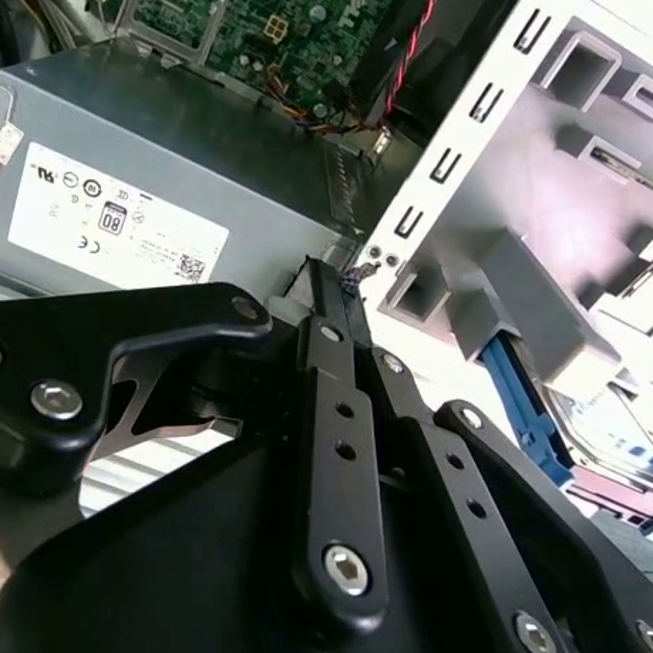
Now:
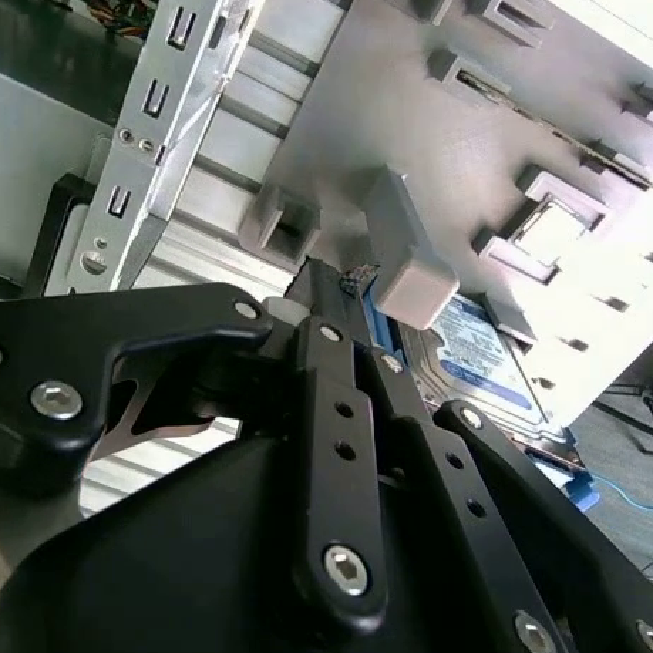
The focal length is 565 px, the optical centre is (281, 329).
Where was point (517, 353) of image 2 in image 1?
[627, 404]
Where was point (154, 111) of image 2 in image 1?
[403, 232]
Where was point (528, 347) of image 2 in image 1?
[634, 397]
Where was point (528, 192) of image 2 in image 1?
[641, 254]
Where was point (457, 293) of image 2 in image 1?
hidden
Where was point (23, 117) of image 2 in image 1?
[262, 226]
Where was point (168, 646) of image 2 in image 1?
on the gripper
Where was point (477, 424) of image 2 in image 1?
on the gripper
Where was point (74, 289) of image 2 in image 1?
hidden
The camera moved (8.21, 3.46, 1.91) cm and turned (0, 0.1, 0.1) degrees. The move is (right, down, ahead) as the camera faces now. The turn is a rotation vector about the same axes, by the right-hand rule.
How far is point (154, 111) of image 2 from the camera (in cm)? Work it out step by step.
In image 1: (403, 232)
Lens distortion: small
With the camera's turn undone = (403, 232) rotated by (0, -0.1, -0.1) degrees = (402, 232)
Shift in x = 402 - 154 = 248 px
Pixels from centre = 402 - 281 = 121 px
Depth = (focal length · move right - pixels from centre · move ahead) / shift = (565 · 8.21 - 121 · 1.91) / 248 = (4638.65 - 231.11) / 248 = 4407.54 / 248 = 17.8 cm
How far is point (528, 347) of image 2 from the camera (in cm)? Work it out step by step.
In image 1: (634, 397)
Lens distortion: small
With the camera's turn undone = (634, 397) rotated by (0, -0.1, -0.1) degrees = (633, 396)
Shift in x = 633 - 528 = 105 px
Pixels from centre = 633 - 281 = 352 px
Depth = (focal length · move right - pixels from centre · move ahead) / shift = (565 · 8.21 - 352 · 1.91) / 105 = (4638.65 - 672.32) / 105 = 3966.33 / 105 = 37.8 cm
